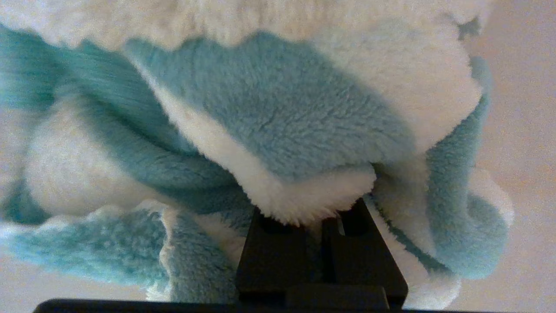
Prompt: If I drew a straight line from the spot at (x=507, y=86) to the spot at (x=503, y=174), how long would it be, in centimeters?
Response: I get 4.5 centimeters.

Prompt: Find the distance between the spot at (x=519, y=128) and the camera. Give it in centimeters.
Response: 14.3 centimeters from the camera.

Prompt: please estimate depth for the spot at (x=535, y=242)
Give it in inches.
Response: Looks like 6.2 inches.

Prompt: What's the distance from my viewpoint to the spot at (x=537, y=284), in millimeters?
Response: I'd estimate 163 millimeters.

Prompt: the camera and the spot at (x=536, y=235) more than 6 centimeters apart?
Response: Yes

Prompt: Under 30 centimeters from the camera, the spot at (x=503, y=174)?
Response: Yes

